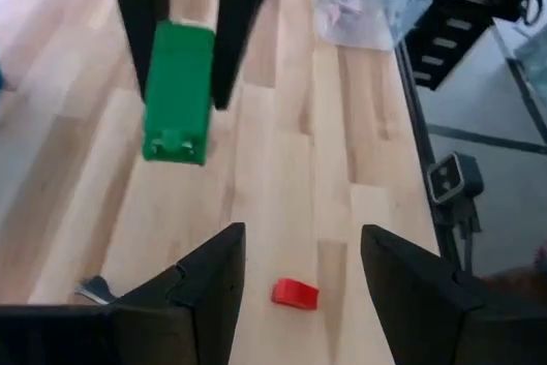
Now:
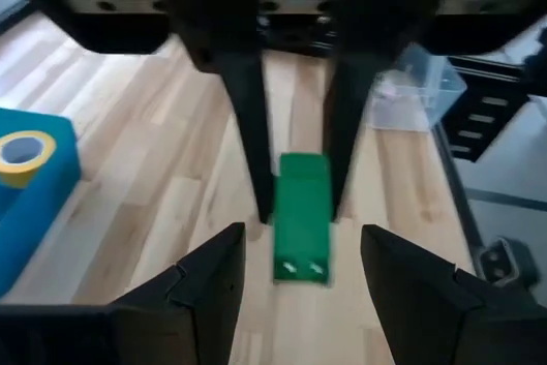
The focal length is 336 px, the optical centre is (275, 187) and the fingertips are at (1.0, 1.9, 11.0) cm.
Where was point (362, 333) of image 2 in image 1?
[316, 247]
